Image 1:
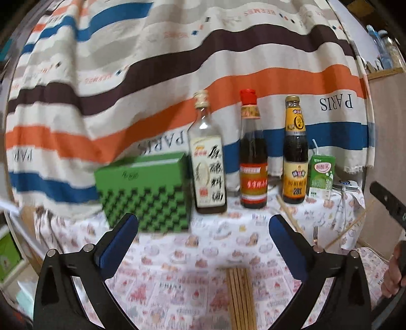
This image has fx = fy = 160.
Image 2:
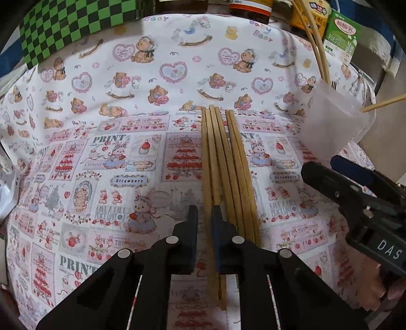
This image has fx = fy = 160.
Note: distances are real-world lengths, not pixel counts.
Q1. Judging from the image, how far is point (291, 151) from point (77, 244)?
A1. Point (77, 244) lies at a distance from point (291, 151) of about 281 millimeters.

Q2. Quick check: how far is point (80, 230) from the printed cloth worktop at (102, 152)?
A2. Straight-line distance, point (80, 230) to the printed cloth worktop at (102, 152): 102 millimeters.

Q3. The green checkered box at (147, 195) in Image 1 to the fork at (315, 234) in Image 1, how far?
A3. The green checkered box at (147, 195) in Image 1 and the fork at (315, 234) in Image 1 are 367 millimeters apart.

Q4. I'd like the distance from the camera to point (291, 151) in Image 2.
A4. From where the picture was taken, point (291, 151) in Image 2 is about 191 millimeters away.

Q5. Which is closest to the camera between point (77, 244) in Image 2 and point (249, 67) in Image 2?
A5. When point (77, 244) in Image 2 and point (249, 67) in Image 2 are compared by distance to the camera, the closer is point (77, 244) in Image 2.

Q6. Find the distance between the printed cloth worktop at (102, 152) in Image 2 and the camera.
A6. The range from the camera to the printed cloth worktop at (102, 152) in Image 2 is 171 millimeters.

